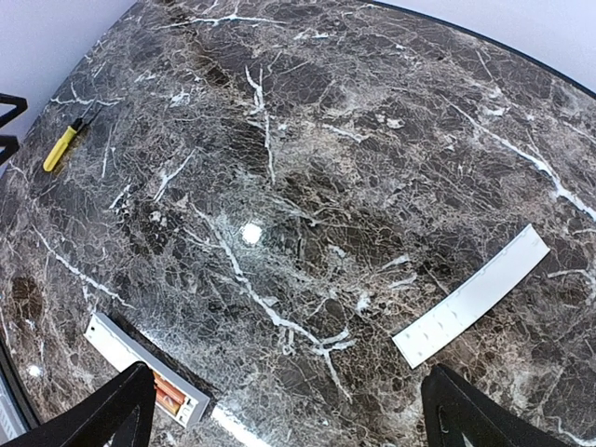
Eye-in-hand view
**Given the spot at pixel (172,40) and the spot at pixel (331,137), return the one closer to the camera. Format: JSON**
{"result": "spot at pixel (331,137)"}

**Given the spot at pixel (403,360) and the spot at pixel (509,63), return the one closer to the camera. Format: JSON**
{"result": "spot at pixel (403,360)"}

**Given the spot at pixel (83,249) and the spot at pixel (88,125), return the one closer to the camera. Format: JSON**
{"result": "spot at pixel (83,249)"}

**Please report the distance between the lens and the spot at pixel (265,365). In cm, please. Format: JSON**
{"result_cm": 24.1}

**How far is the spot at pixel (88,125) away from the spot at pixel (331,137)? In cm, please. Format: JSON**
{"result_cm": 38.5}

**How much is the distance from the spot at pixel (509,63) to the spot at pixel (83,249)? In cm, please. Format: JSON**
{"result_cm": 54.4}

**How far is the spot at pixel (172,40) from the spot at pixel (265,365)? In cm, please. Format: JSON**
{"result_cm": 47.5}

